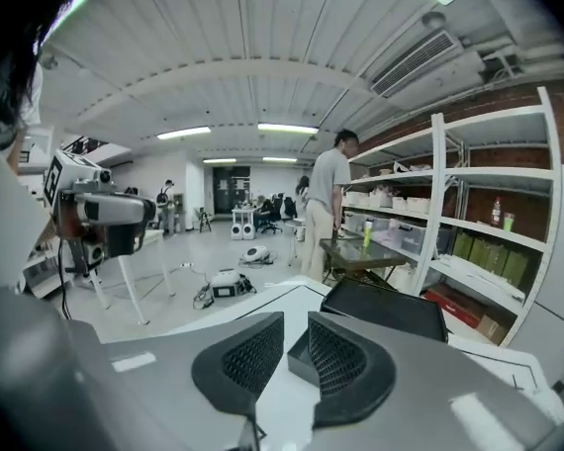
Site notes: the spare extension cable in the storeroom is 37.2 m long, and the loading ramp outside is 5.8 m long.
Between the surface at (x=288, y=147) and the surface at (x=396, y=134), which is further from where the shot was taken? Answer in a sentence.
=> Looking at the surface at (x=396, y=134) and the surface at (x=288, y=147), the one further back is the surface at (x=288, y=147).
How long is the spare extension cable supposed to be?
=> 37.2 m, per the notes.
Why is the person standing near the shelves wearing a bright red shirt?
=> The shirt of the person near the shelves is grey, not bright red.
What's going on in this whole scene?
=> Two dark gripper fingers with textured inner faces reach in from the bottom, over a white surface with a black tray. Beyond them, a person in a grey shirt stands at a dark table beside white metal shelves holding assorted items. The rest of the room has a pale floor with devices and cables on it, more people further back, and long ceiling lights.
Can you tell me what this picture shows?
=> It's a wide-angle view past a pair of dark gripper fingers into a bright workshop-like room with people, shelving and equipment on the floor.
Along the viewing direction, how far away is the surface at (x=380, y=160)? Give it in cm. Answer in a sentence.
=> The distance from the camera to the surface at (x=380, y=160) is 232cm.
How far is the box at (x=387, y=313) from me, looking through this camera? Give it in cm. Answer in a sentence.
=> The distance from the camera to the box at (x=387, y=313) comes out to 22cm.
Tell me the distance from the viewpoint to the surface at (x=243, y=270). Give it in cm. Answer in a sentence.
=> The z-distance from the camera to the surface at (x=243, y=270) is 226cm.
